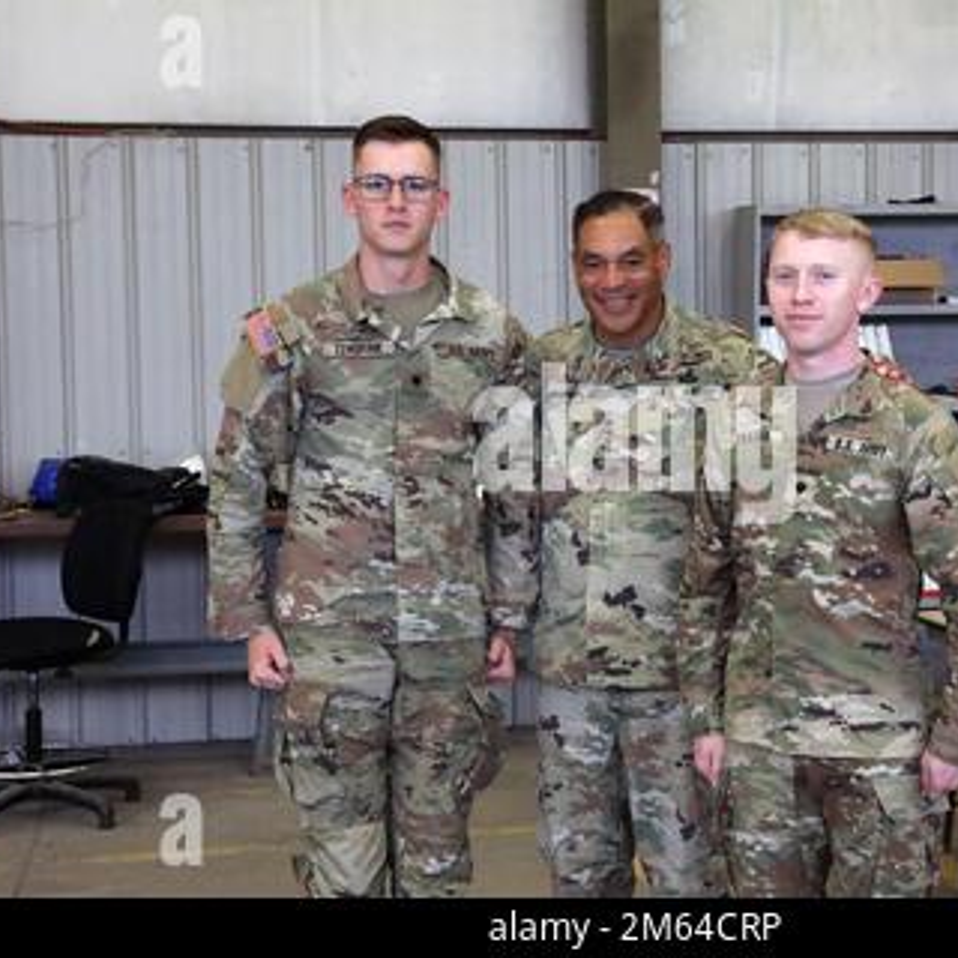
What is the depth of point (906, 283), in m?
7.516
